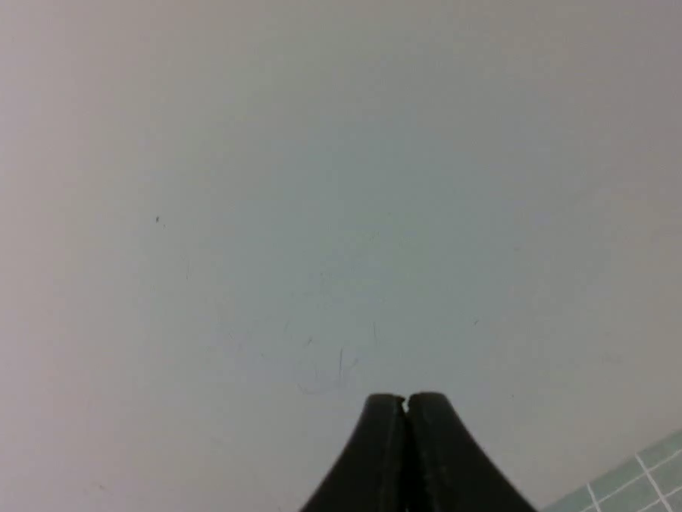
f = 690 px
I'd like to know the distance between the pale wall at (262,172) and the point at (629,187). (Unit: m)
0.271

Say the depth of the pale wall at (262,172). (Unit: m)
0.510

Is distance camera to the point at (25,336) smaller than 1 m?
yep

Give me the depth of the point at (629,187). (Unit: m)
0.499

How far is the point at (208,186) from me, looking through this camera in m?
0.513

